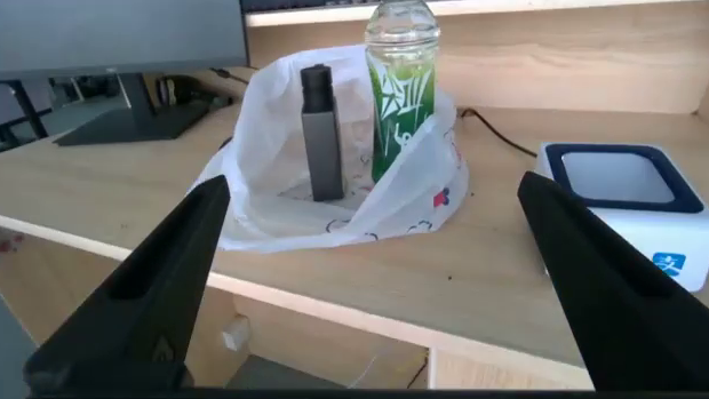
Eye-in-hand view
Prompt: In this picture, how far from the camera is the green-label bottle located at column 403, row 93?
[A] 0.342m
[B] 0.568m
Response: A

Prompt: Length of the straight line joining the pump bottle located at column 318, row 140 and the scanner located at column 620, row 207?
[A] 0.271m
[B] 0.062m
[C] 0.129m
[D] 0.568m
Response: A

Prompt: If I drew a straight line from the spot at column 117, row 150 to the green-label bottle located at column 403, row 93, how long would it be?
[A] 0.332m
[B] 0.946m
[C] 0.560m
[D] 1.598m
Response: C

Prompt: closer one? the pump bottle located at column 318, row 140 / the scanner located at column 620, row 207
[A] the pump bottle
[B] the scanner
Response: B

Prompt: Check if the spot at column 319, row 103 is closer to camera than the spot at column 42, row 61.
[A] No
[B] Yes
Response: B

